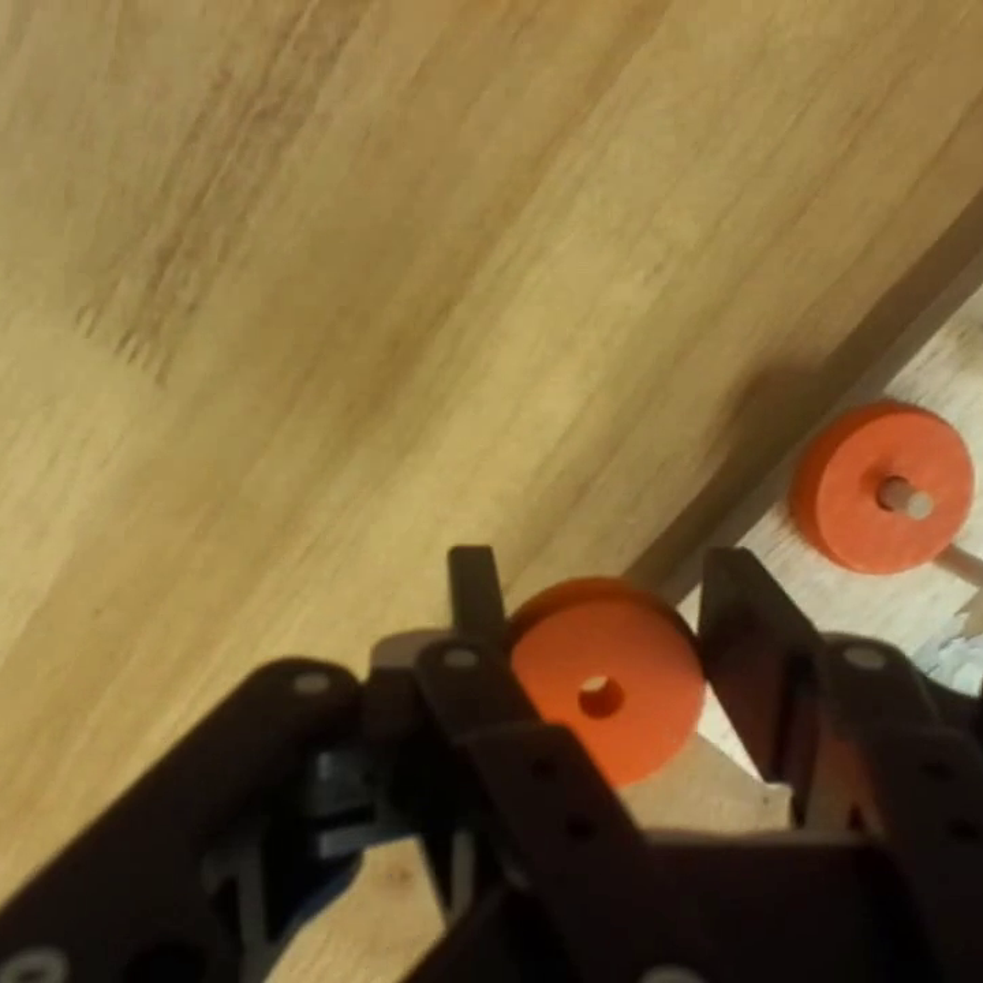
What does the bright orange disc at [889, 441] measure across (centimetres)?
Answer: 3.7 centimetres.
please estimate depth for the bright orange disc at [889, 441]
(in centimetres)
Answer: 20.8 centimetres.
